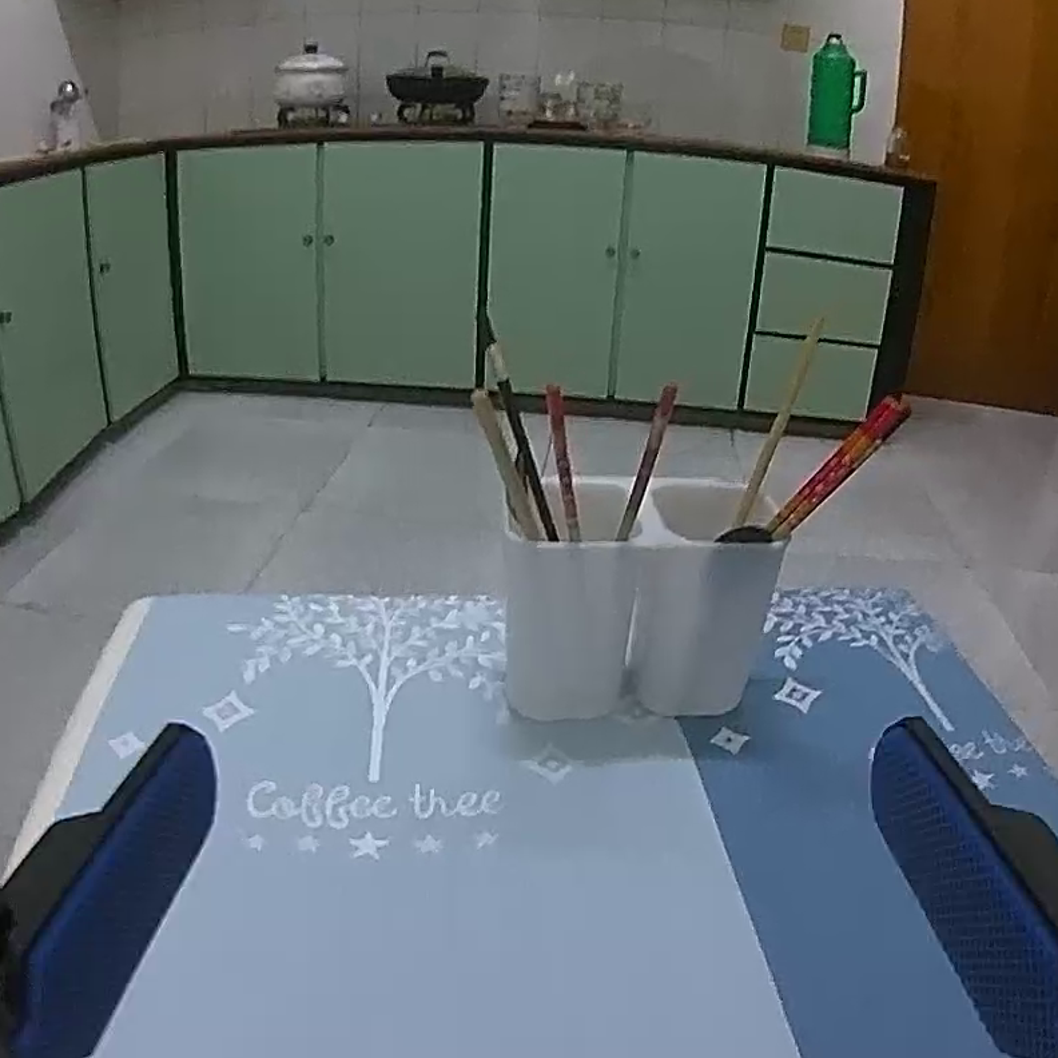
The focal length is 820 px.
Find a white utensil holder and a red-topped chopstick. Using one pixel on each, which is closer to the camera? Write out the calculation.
White utensil holder: at (701, 593), depth ≈ 42.9 cm
Red-topped chopstick: at (864, 436), depth ≈ 37.2 cm
Compare the depths: 37.2 < 42.9
Answer: red-topped chopstick
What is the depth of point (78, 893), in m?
0.073
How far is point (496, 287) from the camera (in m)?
2.199
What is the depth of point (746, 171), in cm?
198.5
